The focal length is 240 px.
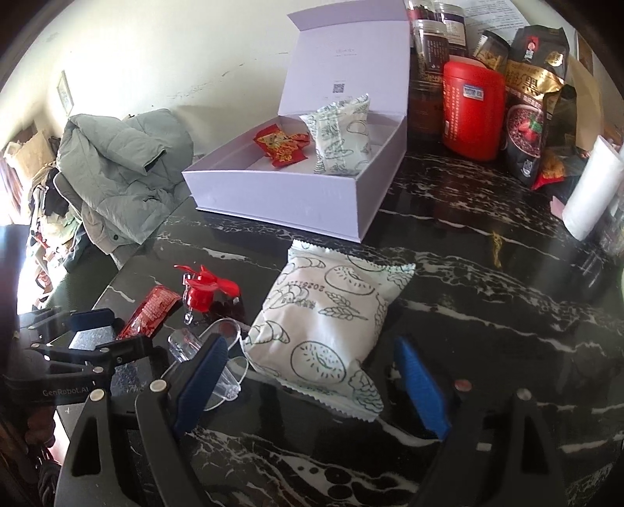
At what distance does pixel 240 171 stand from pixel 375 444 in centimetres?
23.4

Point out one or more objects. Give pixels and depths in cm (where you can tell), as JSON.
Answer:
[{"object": "white paper roll", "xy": [592, 187]}, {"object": "white printed snack bag", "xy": [325, 323], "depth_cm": 11.0}, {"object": "red packet", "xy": [282, 144], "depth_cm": 31.2}, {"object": "red canister", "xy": [472, 111], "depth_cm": 22.2}]

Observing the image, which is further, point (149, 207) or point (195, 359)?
point (149, 207)

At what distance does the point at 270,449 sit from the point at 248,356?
5.9 cm

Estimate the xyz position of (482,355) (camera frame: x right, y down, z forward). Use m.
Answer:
(0.111, 0.055, 0.118)

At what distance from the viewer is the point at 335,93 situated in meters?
0.308

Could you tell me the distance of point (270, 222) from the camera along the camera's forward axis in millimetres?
239

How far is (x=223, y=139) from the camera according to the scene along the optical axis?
2.324 feet

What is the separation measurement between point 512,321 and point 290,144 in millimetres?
342

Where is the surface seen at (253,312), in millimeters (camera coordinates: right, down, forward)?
(-41, 32, 171)

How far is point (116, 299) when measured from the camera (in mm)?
211

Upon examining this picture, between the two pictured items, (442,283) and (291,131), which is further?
(291,131)

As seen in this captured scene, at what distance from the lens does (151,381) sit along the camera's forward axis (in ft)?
0.465

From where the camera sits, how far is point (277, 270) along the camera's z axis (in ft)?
0.641

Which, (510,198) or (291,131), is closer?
(510,198)

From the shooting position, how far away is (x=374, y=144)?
13.02 inches

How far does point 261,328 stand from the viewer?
0.389ft

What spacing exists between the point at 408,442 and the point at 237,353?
0.122 metres
